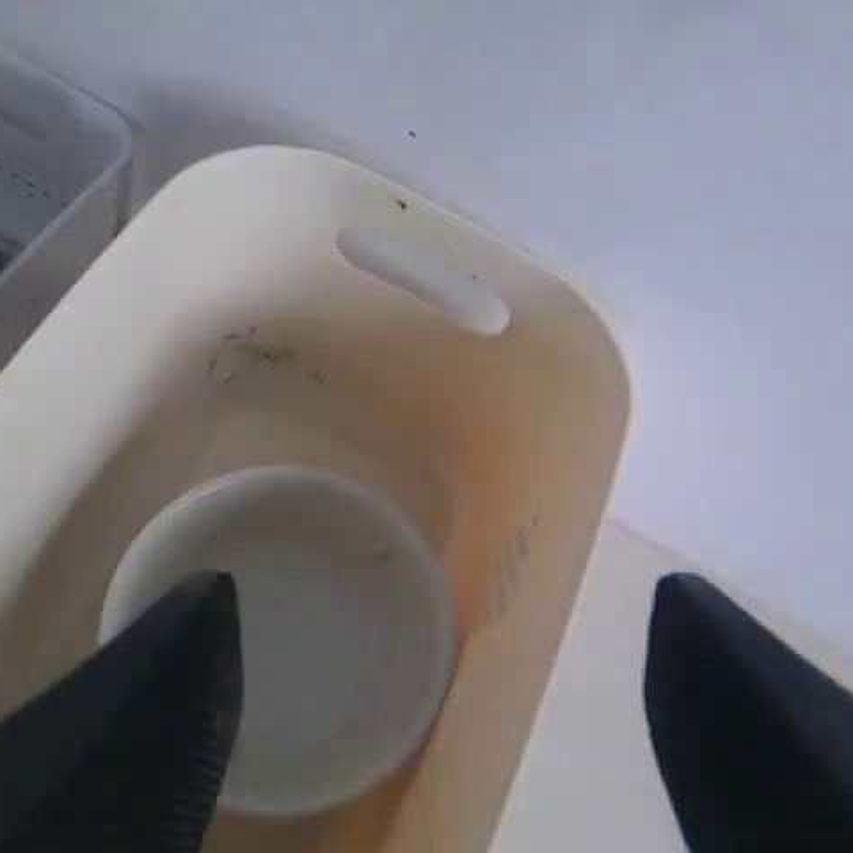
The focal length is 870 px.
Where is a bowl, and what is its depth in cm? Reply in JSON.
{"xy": [302, 603], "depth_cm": 37.1}
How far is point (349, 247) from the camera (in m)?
0.35
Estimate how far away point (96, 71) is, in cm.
35.6
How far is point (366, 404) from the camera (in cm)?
43.1
